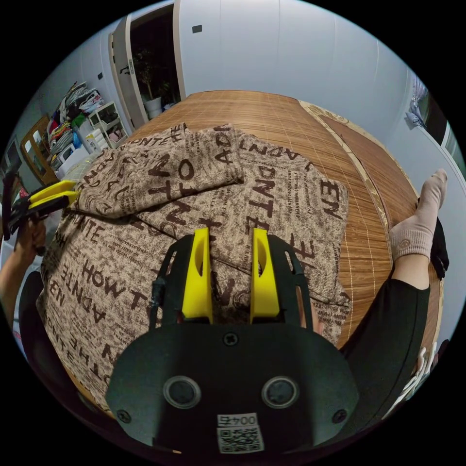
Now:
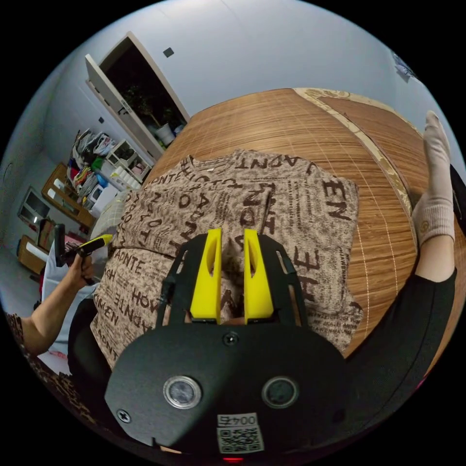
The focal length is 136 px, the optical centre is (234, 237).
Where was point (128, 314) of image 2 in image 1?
[77, 294]
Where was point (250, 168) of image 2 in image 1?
[248, 150]
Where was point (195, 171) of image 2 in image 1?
[186, 140]
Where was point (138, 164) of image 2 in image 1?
[117, 130]
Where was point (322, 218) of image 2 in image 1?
[318, 212]
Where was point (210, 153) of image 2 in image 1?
[205, 128]
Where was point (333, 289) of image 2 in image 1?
[328, 276]
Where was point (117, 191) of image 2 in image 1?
[87, 154]
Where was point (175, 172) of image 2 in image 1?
[162, 137]
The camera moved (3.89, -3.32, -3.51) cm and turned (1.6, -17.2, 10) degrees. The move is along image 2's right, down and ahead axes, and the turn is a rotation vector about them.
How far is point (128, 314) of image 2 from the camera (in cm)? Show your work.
Match in image 1: (77, 294)
Lens distortion: too large to triangulate
Depth: about 22.8 cm
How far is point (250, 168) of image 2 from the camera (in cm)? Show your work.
Match in image 1: (248, 150)
Lens distortion: too large to triangulate
Depth: about 28.3 cm
